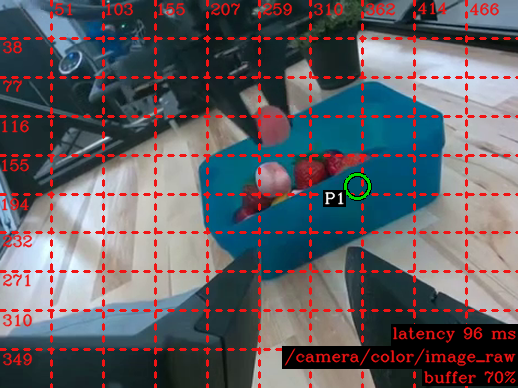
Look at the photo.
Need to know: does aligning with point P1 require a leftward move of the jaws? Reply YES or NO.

NO

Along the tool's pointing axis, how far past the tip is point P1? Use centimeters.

14.2 centimetres

